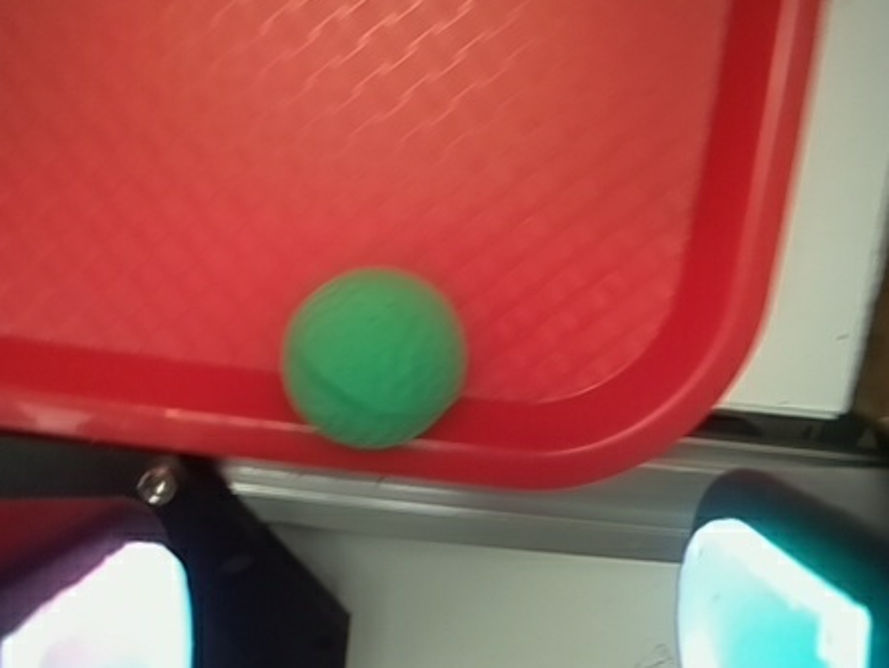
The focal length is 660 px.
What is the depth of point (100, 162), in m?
0.159
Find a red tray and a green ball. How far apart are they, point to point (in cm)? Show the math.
Red tray: pixel (148, 74), depth ≈ 15.6 cm
Green ball: pixel (373, 343), depth ≈ 13.7 cm
Difference across the image ≈ 8.4 cm
Depth difference = 15.6 − 13.7 = 1.9 cm
Distance = √(difference across the image² + depth difference²) = √(8.4² + 1.9²) = 8.6 cm
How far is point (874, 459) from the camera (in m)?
0.187
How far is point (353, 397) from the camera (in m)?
0.138
